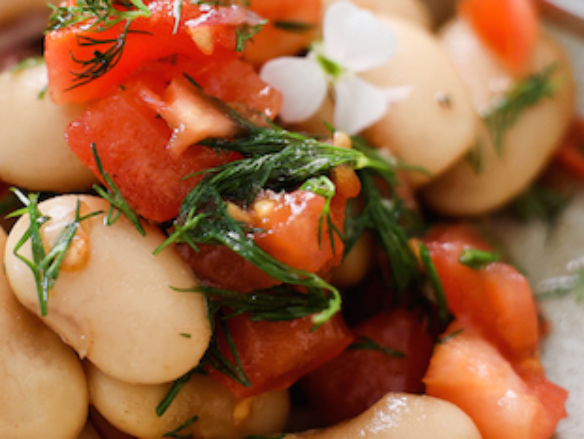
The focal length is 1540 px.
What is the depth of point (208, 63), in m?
0.16
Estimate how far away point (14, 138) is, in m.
0.16
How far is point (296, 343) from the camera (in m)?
0.15
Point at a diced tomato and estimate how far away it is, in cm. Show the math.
Location: (138, 44)
Endpoints: (48, 70), (247, 12)
Span in the image = √((247 - 48)² + (70 - 12)²) = 207 px
Actual span ≈ 2.1 cm
Depth = focal length · actual span / span in the image = 1540 · 2.1 / 207 = 15.6 cm
